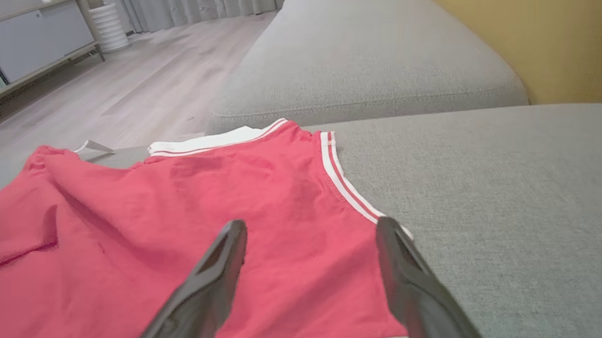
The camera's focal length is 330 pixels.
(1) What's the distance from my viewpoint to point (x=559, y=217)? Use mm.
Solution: Estimated at 212 millimeters.
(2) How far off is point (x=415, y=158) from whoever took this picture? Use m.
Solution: About 0.292 meters.
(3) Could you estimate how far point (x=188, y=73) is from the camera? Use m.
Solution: 2.035 meters from the camera.
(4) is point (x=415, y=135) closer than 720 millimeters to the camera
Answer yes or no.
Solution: yes
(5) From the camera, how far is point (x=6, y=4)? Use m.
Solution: Depth: 2.298 meters.
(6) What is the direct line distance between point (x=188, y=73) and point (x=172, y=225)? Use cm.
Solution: I get 199.4 centimeters.
